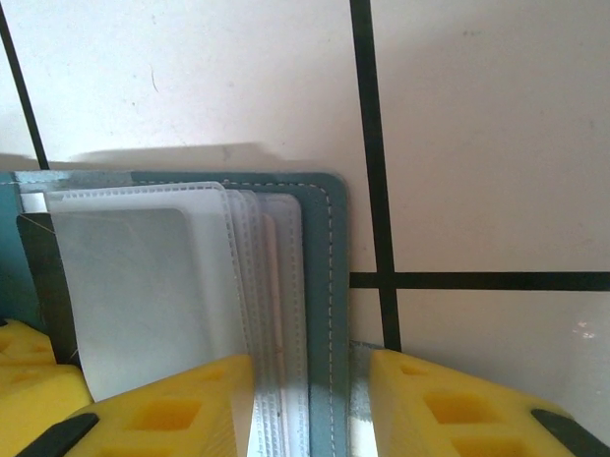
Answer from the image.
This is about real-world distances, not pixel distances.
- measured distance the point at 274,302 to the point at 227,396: 2.6 centimetres
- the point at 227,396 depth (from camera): 7.0 centimetres
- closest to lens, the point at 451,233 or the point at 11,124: the point at 451,233
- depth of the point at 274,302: 9.1 centimetres
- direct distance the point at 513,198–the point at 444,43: 3.2 centimetres
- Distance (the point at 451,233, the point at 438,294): 1.4 centimetres
